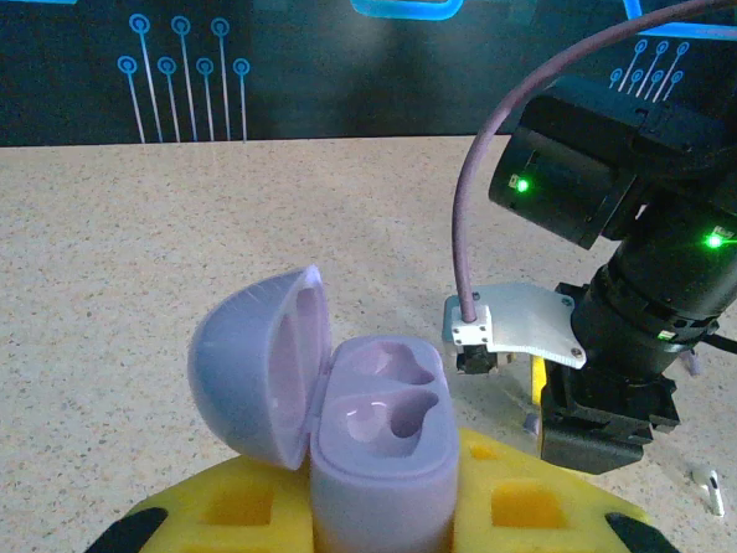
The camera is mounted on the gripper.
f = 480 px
I need to know: is the speckled tabletop at pixel (166, 257) over 900 millimetres from the camera? Write 1 for yes and 0 for no. Answer: 0
I need to know: is the pale purple charging case at pixel (380, 443) over 90 millimetres from the camera? Write 1 for yes and 0 for no. Answer: 0
I need to know: is the spot at pixel (262, 6) over 300 millimetres from the camera? Write 1 for yes and 0 for no. Answer: 1
I need to know: is the spot at pixel (392, 72) over 260 millimetres from the camera? Write 1 for yes and 0 for no. Answer: 1
I need to know: is the spot at pixel (470, 215) over 200 millimetres from the camera? Write 1 for yes and 0 for no. Answer: 1
